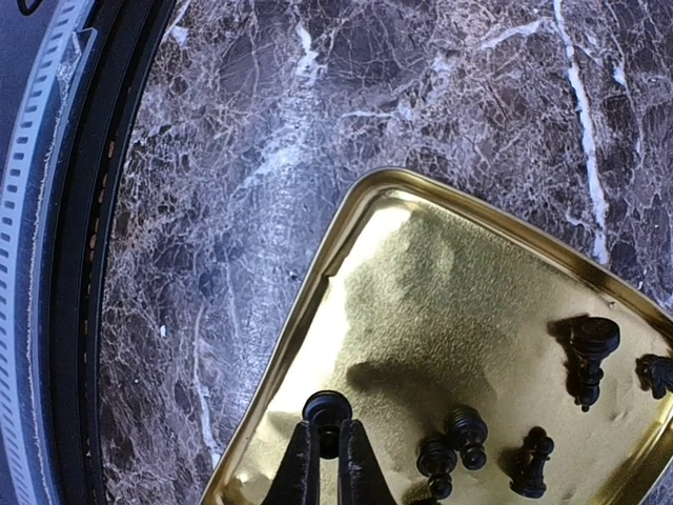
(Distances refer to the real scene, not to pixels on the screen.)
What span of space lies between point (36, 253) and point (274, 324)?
0.158 metres

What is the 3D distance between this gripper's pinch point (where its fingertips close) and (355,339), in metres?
0.041

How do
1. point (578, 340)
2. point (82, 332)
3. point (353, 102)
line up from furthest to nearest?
point (82, 332) → point (353, 102) → point (578, 340)

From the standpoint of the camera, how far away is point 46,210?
0.165 metres

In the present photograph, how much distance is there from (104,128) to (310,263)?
0.435 feet

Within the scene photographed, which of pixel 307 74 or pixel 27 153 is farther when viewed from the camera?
pixel 27 153

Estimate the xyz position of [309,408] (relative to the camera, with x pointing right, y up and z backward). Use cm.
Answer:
(-0.5, -4.9, -10.7)

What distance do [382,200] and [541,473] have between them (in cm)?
12.5

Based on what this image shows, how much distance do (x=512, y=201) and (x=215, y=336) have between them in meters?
0.128

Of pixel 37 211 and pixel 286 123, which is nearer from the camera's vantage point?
pixel 286 123

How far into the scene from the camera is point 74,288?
161mm

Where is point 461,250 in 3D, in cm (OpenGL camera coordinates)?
(4.7, 0.1, -12.0)

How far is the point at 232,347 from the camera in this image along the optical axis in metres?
0.141

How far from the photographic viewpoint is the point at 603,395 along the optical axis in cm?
10.7

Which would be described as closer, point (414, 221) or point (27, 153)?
point (414, 221)

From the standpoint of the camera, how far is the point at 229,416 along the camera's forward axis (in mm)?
141

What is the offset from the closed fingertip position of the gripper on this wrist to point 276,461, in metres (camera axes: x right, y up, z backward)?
(-0.022, -0.037, -0.042)

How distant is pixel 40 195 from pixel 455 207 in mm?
220

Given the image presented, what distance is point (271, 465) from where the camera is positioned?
13.7cm

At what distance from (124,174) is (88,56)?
0.089 metres

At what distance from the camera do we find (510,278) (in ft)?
0.382

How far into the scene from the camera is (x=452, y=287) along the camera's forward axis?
4.75 inches

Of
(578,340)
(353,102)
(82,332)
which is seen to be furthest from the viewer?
(82,332)

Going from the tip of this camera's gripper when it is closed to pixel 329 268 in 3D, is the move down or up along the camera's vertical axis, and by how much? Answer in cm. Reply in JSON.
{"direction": "up", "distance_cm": 4.6}

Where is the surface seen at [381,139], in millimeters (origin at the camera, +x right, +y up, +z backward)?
(20, 42, -128)

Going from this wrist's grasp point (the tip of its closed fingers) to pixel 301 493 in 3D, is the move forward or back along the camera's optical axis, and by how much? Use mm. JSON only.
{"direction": "back", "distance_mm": 32}

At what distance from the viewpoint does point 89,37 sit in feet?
0.523
